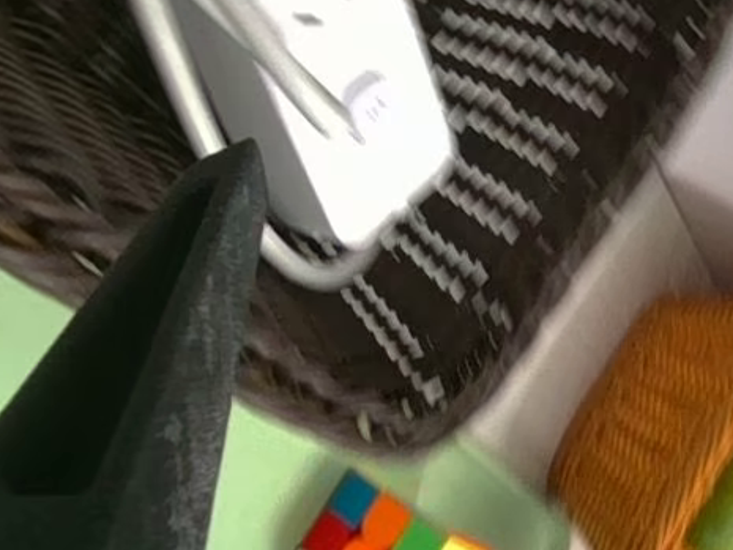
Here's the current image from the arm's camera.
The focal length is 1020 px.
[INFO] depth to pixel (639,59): 289mm
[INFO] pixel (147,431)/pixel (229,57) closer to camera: pixel (147,431)
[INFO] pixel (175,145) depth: 275mm
